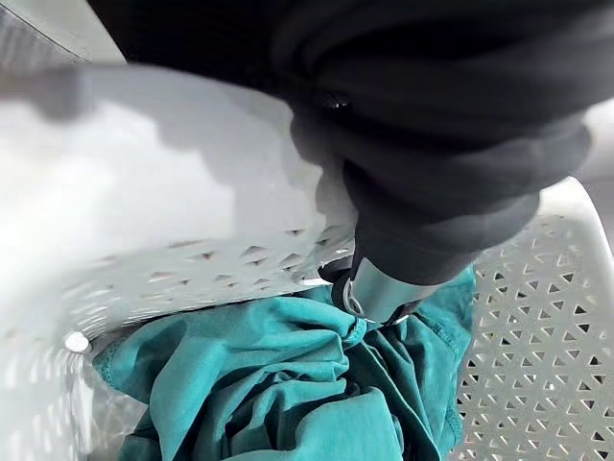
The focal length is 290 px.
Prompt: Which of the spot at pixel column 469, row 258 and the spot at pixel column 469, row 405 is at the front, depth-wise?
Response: the spot at pixel column 469, row 258

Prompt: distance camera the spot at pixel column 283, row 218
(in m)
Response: 0.060 meters

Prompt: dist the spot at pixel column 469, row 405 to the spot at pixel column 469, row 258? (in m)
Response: 0.201 meters

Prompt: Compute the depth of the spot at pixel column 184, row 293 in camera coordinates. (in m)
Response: 0.099 meters

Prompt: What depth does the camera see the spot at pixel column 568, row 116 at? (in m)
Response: 0.045 meters

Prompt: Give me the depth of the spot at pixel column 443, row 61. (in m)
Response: 0.041 meters

